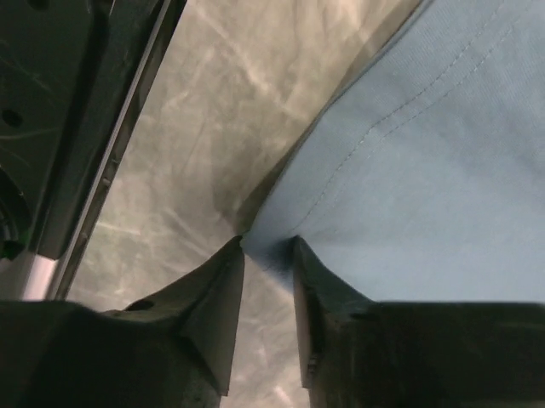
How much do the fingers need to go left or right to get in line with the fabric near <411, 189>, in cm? 5.9 cm to the right
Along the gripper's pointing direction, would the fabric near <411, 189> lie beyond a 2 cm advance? no
